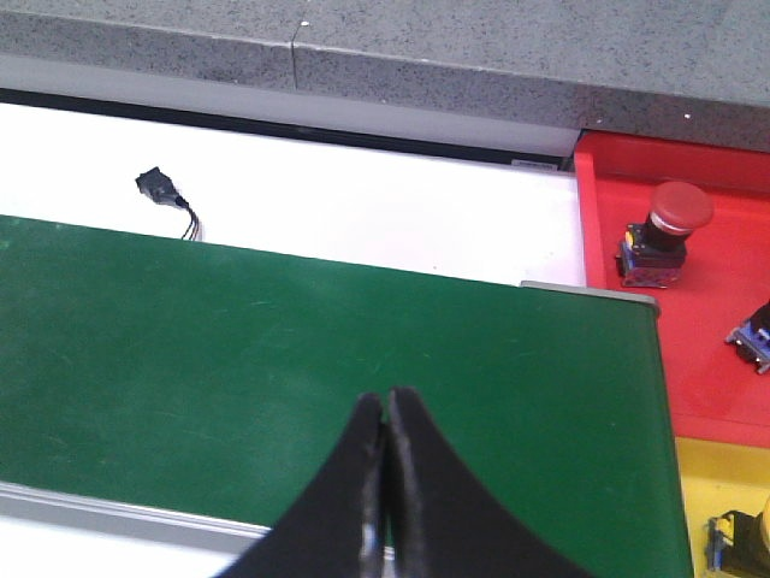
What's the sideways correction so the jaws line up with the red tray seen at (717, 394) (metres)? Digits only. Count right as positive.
0.205
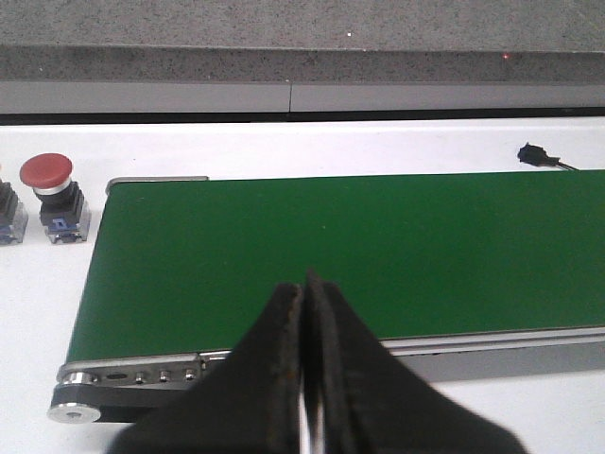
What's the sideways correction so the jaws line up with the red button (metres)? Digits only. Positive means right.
-0.198
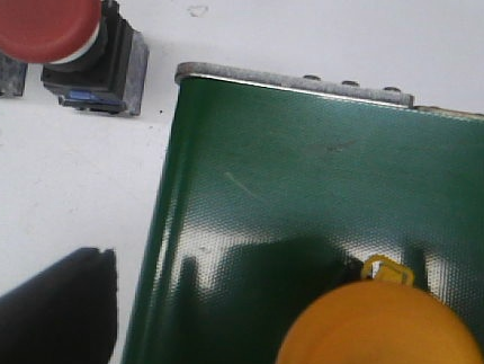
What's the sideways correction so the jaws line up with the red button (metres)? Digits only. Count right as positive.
-0.085
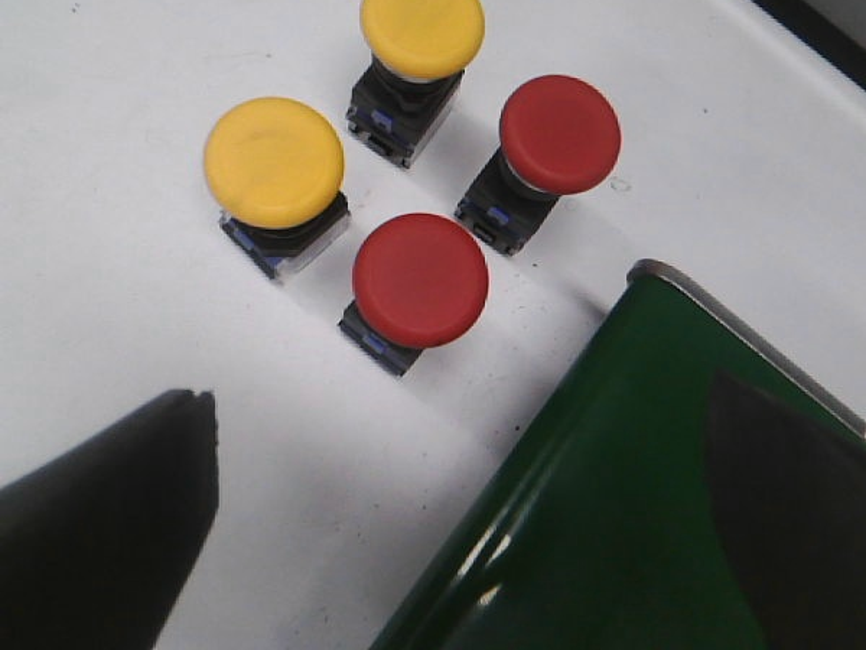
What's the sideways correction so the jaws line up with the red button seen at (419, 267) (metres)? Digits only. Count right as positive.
-0.011
